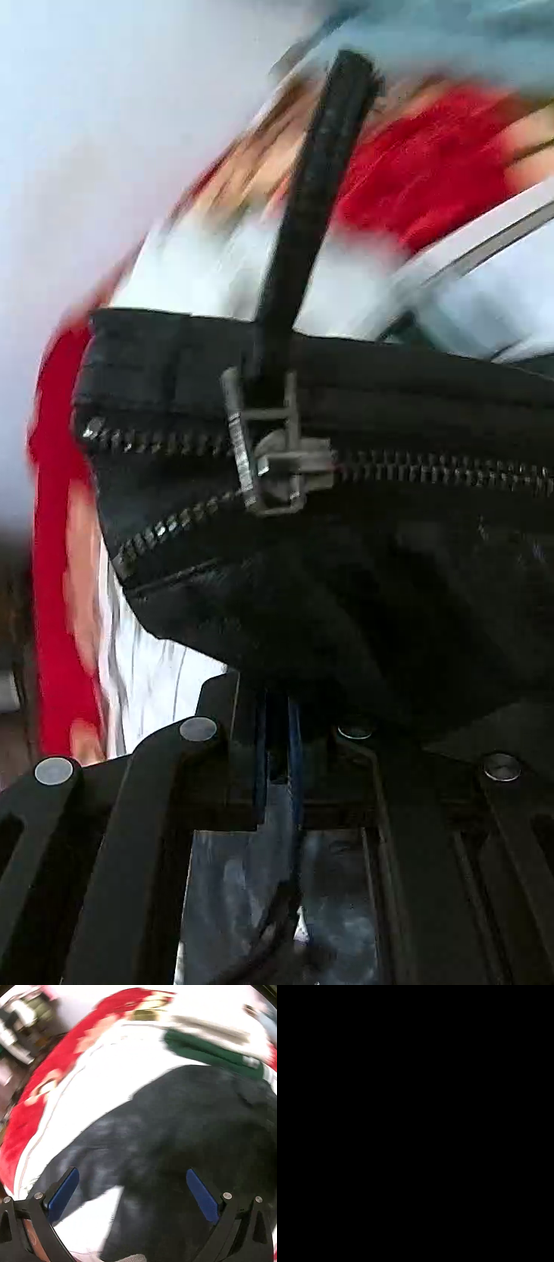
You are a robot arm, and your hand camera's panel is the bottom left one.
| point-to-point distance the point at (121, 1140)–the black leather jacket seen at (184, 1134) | 0.118 m |
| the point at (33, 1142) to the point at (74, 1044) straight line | 0.390 m |
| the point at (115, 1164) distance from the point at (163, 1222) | 0.139 m |
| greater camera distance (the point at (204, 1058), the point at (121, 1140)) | the point at (204, 1058) |
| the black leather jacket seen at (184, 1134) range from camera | 0.232 m |
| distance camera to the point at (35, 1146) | 0.279 m |
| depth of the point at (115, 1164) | 0.228 m |
